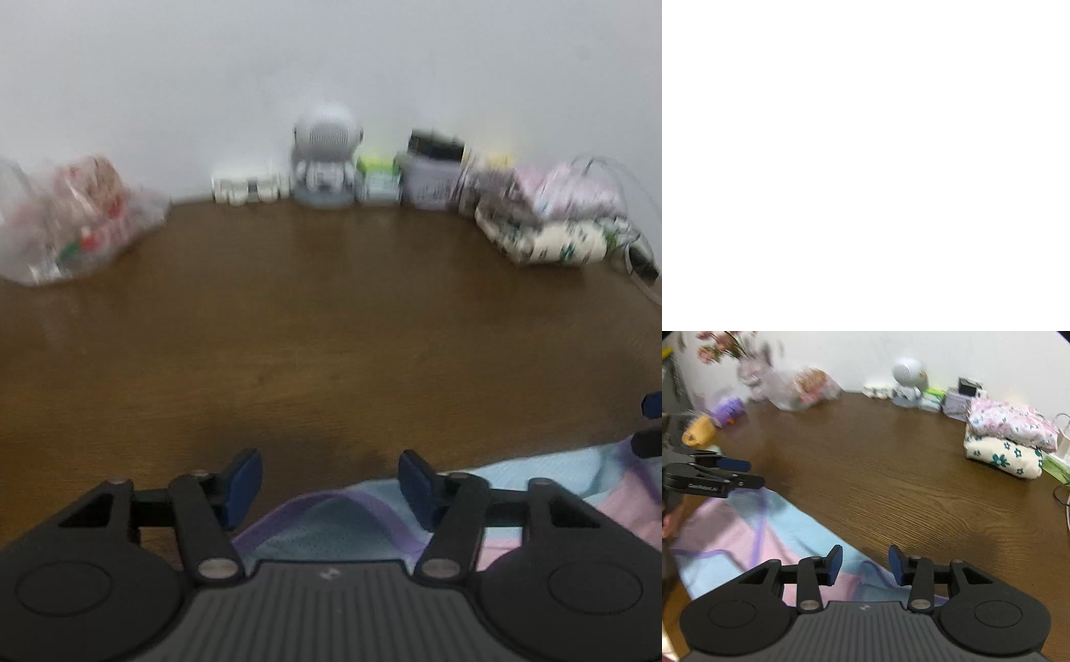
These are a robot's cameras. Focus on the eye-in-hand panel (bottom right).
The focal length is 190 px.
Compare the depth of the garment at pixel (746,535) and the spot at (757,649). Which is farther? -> garment at pixel (746,535)
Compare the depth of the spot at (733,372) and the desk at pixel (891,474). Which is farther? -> spot at (733,372)
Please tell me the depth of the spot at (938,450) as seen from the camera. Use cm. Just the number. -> 31.3
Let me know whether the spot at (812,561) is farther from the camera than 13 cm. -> no
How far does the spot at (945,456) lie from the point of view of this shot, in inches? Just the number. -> 11.9
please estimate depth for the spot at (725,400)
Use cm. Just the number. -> 53.9
